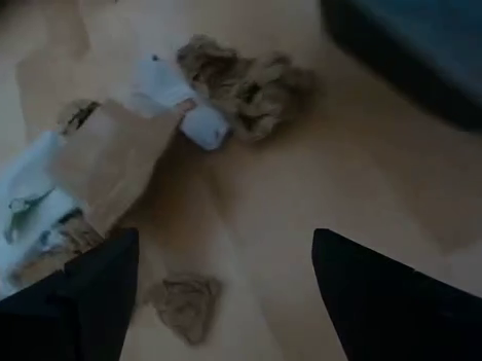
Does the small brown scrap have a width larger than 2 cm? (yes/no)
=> yes
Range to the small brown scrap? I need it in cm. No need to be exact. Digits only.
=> 18
